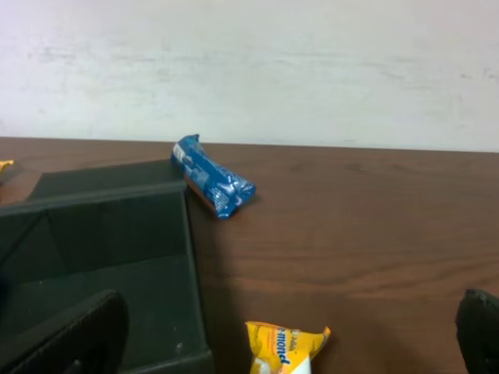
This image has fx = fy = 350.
Prompt: Does the blue snack packet at column 225, row 189 lie left or right of the jaws?
Response: Left

Prompt: Robot, how far forward along the gripper's axis is the blue snack packet at column 225, row 189 from your fingertips?
Response: 31.2 centimeters

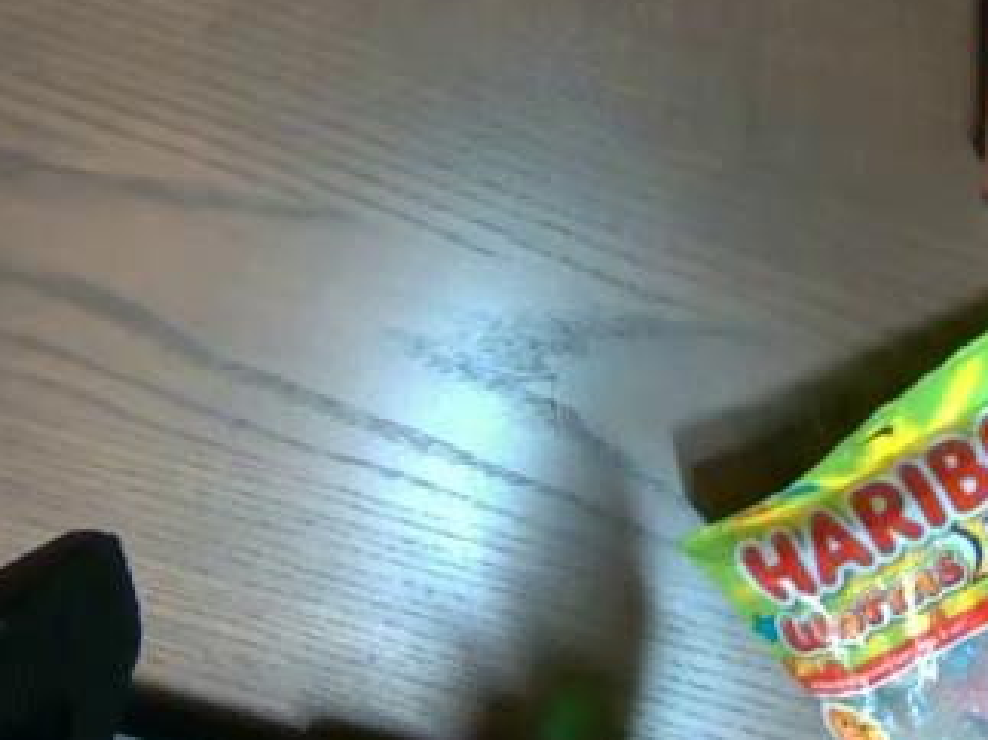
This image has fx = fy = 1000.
Prompt: Does the Haribo bag at column 885, row 570 lie left or right of the jaws?
Response: Right

Prompt: Robot, how far forward along the gripper's axis is the Haribo bag at column 885, row 570 from your fingertips?
Response: 17.3 centimeters

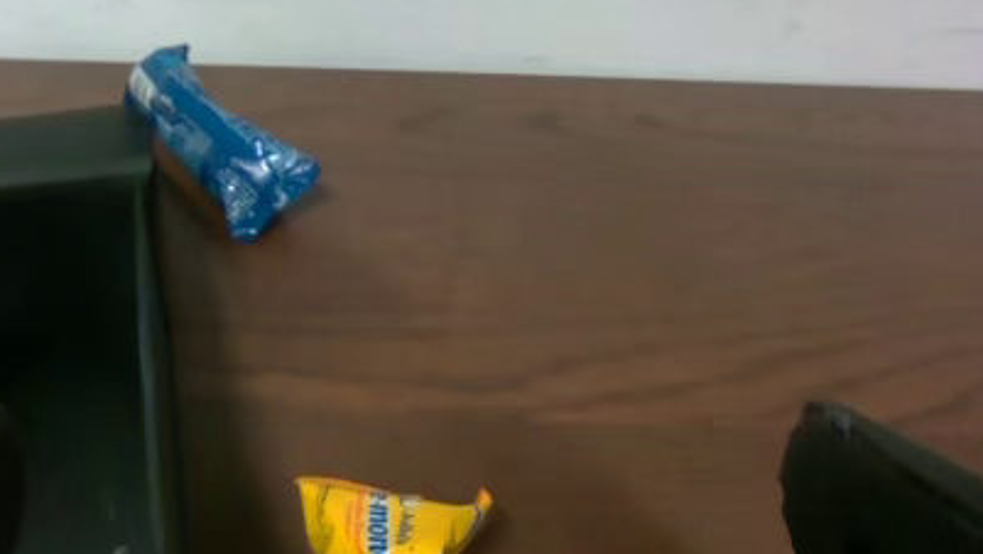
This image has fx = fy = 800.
Prompt: Does the blue snack packet at column 248, row 167 lie left or right of the jaws?
Response: Left

Prompt: Robot, how far forward along the gripper's axis is the blue snack packet at column 248, row 167 from your fingertips?
Response: 31.4 centimeters

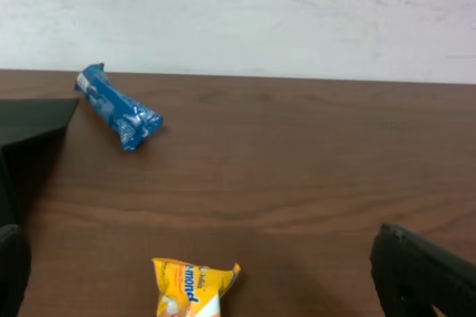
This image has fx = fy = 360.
Prompt: Does the blue snack packet at column 134, row 120 lie left or right of the jaws?
Response: Left

Prompt: Robot, how far forward along the gripper's axis is the blue snack packet at column 134, row 120 from your fingertips?
Response: 31.2 centimeters

